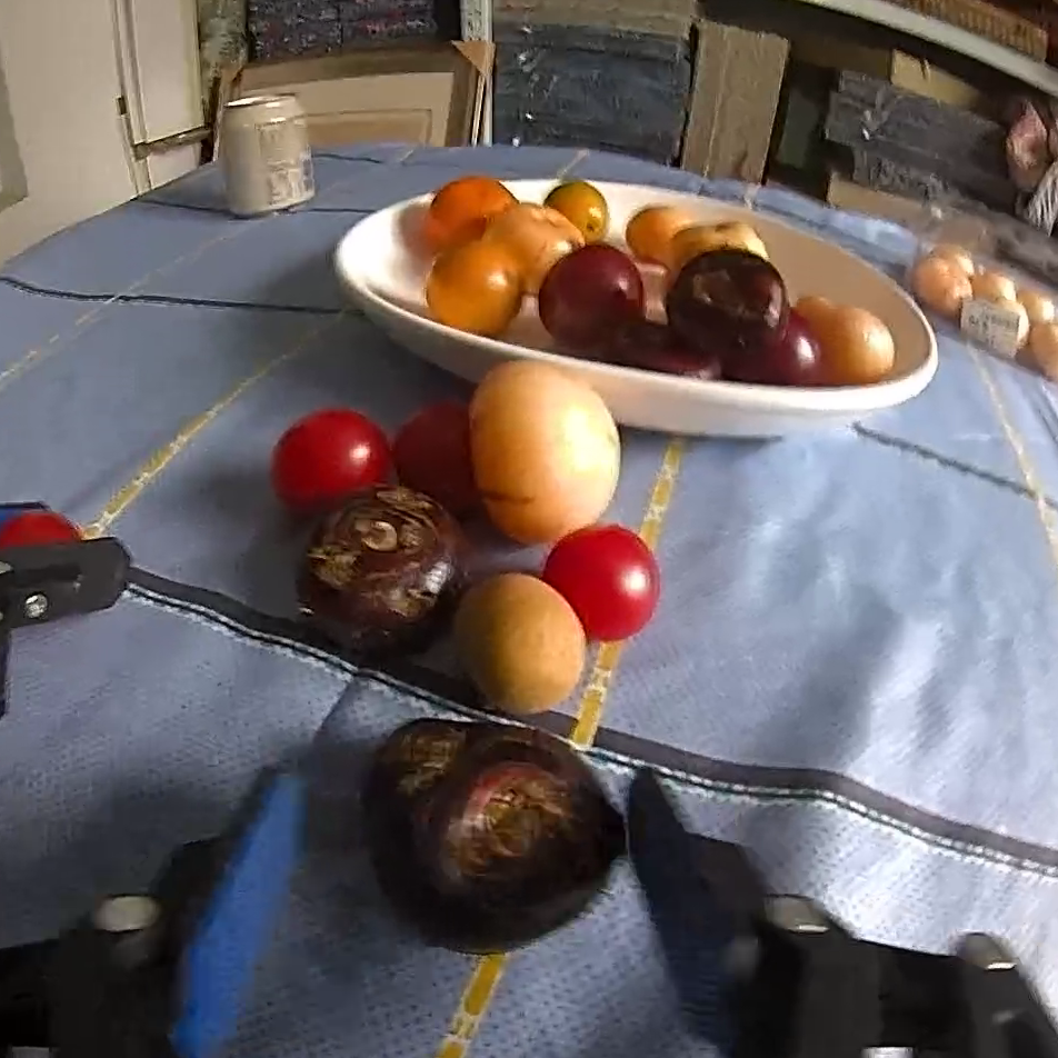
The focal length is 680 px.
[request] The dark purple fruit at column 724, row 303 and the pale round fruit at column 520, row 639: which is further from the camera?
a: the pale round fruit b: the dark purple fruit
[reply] b
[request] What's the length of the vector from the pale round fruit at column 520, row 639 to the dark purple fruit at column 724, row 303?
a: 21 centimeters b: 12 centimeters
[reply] b
